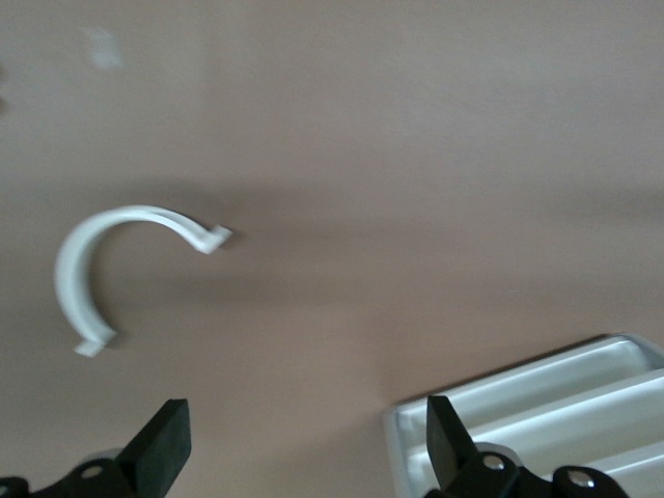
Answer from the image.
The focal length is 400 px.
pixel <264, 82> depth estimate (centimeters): 36.7
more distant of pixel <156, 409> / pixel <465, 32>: pixel <156, 409>
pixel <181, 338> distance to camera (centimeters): 43.4
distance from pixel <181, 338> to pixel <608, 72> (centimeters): 49.9
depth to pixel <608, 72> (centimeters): 37.0
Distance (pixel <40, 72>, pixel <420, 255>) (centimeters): 39.4
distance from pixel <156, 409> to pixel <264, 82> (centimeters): 37.4
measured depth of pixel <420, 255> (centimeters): 41.4
